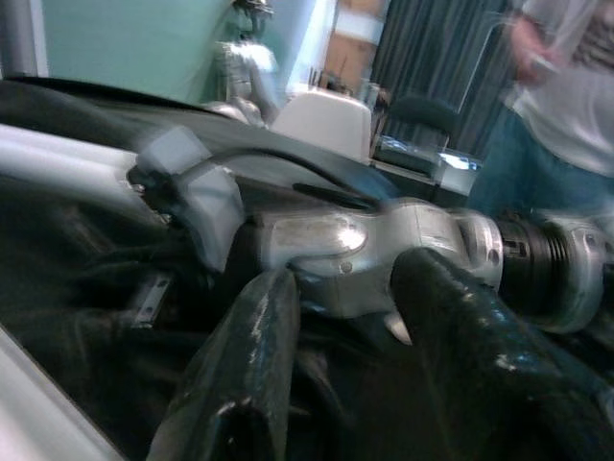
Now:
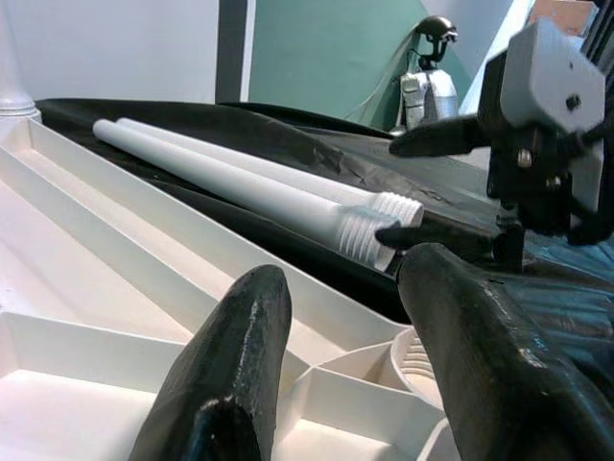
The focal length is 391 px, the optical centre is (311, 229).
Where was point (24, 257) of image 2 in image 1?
out of view
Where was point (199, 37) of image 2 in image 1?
out of view
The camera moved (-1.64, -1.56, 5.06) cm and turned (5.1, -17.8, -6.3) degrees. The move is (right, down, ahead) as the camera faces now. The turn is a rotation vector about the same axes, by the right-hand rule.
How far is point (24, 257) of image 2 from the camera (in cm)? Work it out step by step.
Match in image 1: out of view, so can't triangulate
Depth by eye ≈ 25.1 cm
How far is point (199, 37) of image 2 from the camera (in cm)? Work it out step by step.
Match in image 1: out of view, so can't triangulate
Depth by eye ≈ 81.8 cm
